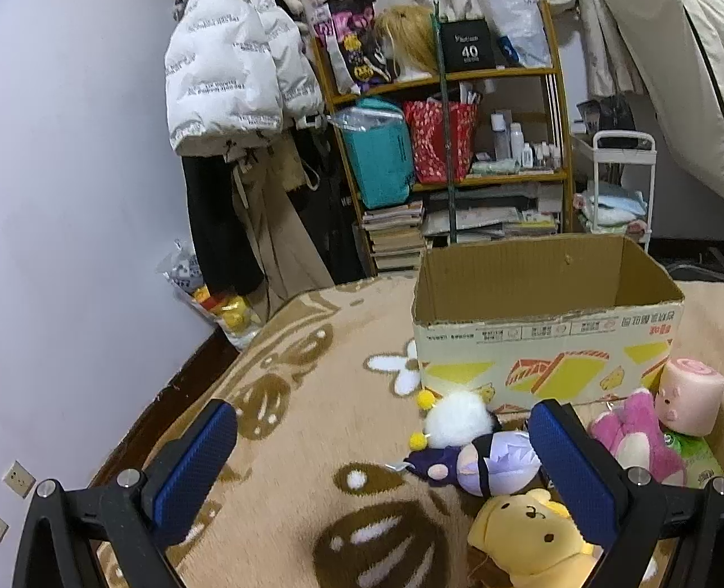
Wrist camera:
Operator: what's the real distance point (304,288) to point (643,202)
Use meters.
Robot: 1.15 m.
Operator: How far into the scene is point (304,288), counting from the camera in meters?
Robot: 1.19 m.
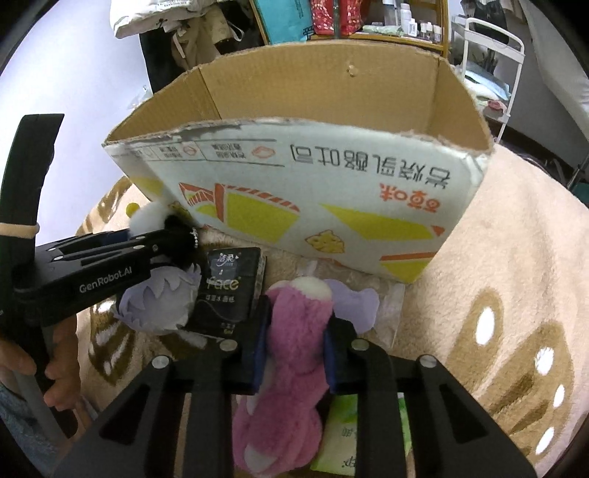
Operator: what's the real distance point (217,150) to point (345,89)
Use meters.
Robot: 0.15 m.
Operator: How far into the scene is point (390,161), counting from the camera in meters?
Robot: 0.07 m.
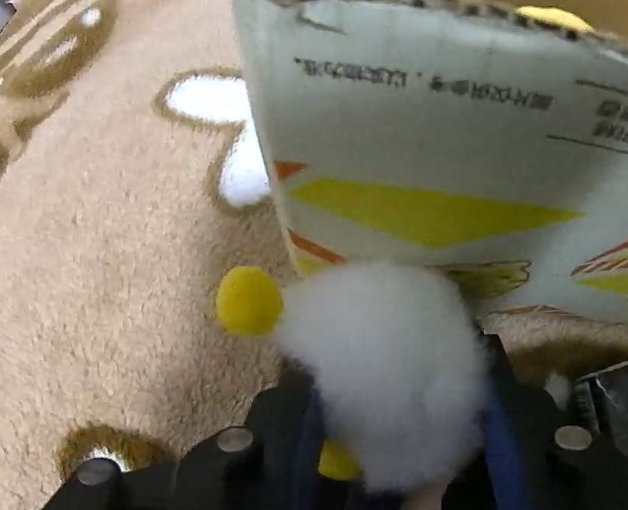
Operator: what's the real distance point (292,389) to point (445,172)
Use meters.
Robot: 0.05 m.
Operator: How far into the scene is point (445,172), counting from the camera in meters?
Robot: 0.08 m.
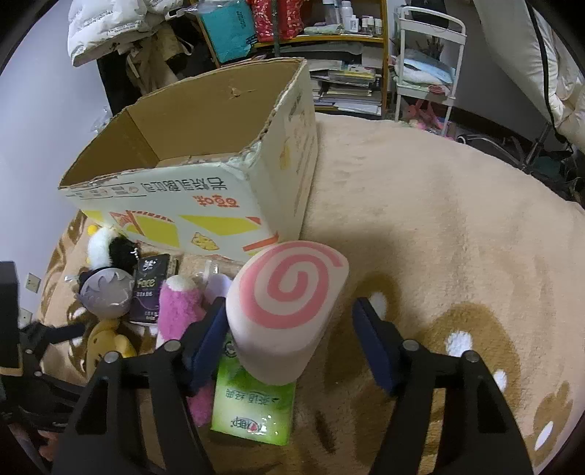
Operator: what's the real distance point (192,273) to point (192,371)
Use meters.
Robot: 0.14 m.
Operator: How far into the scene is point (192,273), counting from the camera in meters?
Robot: 0.19 m.
